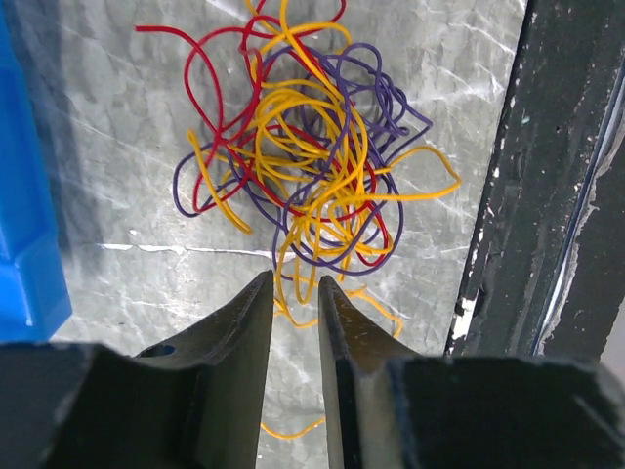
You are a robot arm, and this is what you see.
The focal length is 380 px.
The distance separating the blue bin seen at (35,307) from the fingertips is 11 cm.
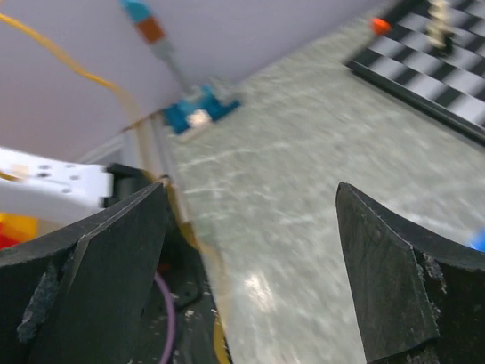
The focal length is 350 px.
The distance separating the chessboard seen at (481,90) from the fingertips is 44 cm.
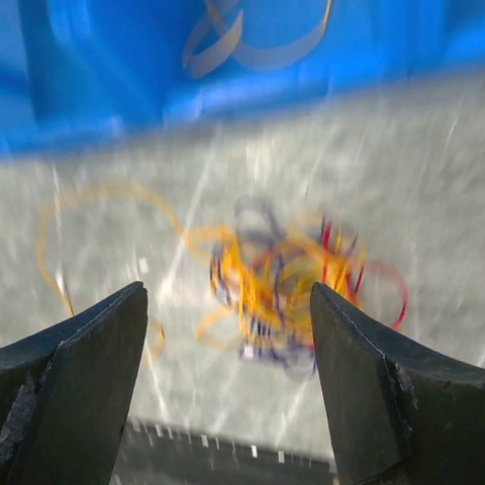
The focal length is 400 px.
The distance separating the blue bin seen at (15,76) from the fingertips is 29 cm.
